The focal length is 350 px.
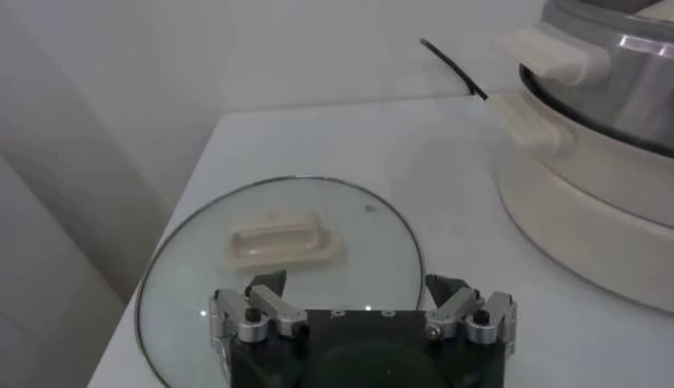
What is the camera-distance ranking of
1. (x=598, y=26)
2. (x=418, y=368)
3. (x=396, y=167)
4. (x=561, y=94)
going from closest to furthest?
(x=418, y=368) < (x=598, y=26) < (x=561, y=94) < (x=396, y=167)

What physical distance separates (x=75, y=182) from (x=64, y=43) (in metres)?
0.273

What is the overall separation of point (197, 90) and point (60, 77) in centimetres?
20.9

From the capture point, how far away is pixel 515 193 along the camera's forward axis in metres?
0.363

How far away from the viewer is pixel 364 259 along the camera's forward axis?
0.345m

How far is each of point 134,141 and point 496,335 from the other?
0.663 m

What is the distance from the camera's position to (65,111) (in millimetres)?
578

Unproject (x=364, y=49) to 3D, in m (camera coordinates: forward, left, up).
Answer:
(0.545, -0.041, 0.230)

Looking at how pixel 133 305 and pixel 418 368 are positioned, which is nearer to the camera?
pixel 418 368

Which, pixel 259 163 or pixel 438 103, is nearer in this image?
pixel 259 163

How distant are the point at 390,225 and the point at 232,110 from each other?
0.376 meters

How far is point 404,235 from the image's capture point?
36.5 cm

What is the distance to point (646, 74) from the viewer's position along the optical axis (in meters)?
0.216

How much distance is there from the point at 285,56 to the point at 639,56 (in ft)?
1.475

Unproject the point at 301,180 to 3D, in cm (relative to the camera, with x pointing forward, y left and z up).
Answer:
(44.3, 4.7, 1.9)

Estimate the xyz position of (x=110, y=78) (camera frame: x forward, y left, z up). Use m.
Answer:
(0.551, 0.367, 0.187)

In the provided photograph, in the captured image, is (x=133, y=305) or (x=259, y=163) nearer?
(x=133, y=305)

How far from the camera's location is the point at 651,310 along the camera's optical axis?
0.958 feet

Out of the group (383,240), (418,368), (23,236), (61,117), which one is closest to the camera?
(418,368)

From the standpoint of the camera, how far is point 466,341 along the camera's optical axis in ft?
0.495

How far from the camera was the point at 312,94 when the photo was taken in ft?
1.937

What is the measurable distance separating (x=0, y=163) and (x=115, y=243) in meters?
0.313

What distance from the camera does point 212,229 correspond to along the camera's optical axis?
1.288 feet
